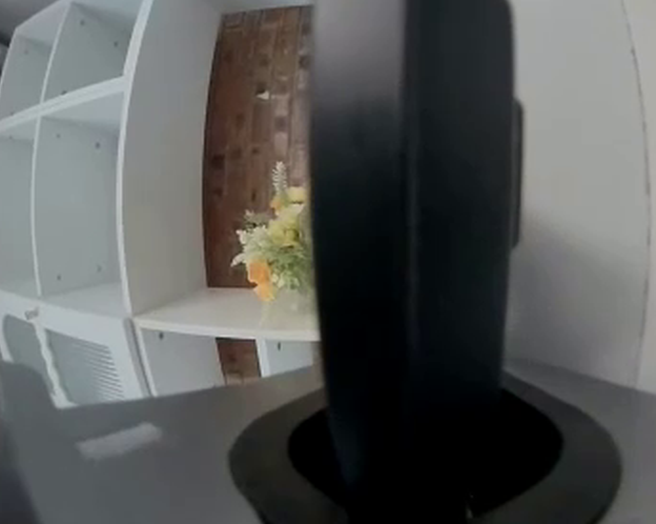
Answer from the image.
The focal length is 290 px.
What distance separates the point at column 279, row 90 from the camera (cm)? Somewhere near 68.6cm.
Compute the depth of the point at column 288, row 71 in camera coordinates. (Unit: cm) I'd estimate 67.3cm.
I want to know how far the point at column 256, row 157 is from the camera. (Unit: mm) Maybe 726mm.
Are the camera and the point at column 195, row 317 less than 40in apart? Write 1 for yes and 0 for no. 1
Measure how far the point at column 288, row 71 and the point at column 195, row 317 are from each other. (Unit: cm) Looks like 60.0cm.
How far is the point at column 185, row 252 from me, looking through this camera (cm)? Roughly 65.6cm.
